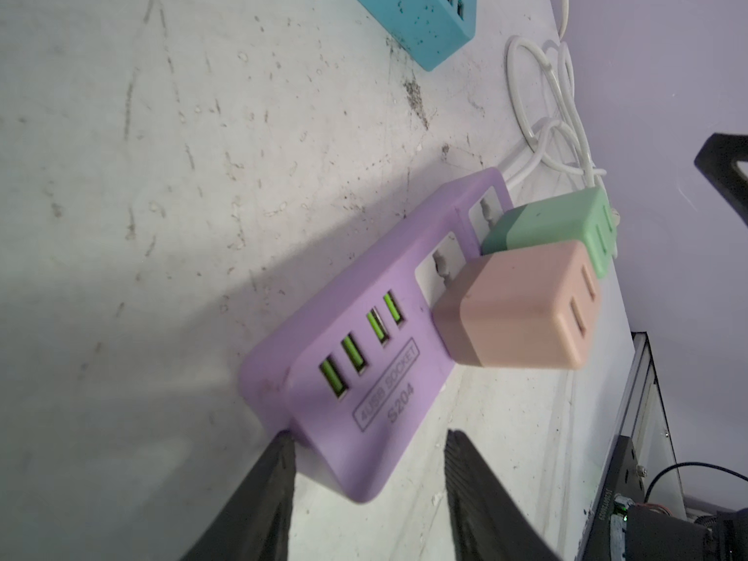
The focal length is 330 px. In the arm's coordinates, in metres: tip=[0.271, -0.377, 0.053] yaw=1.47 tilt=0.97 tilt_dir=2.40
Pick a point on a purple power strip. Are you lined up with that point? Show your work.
Purple power strip: pixel (355, 429)
Where the gripper would land if lowered vertically: (364, 450)
Gap right in the picture ≈ -0.003 m
Gap up in the picture ≈ 0.006 m
Picture right, in the arm's axes = (cos(yaw), sin(yaw)) = (cos(1.47), sin(1.47)) = (0.101, 0.995)
Picture up, in the arm's axes = (-sin(yaw), cos(yaw)) = (-0.995, 0.101)
Move = gap right × picture right + gap up × picture up = -0.003 × (0.101, 0.995) + 0.006 × (-0.995, 0.101) = (-0.006, -0.002) m
Target = tip + move = (0.271, -0.377) + (-0.006, -0.002) = (0.265, -0.379) m
Length of the move = √((-0.006)² + (-0.002)²) = 0.006 m
Lined up (within 0.02 m)? 0.006 < 0.02, so yes
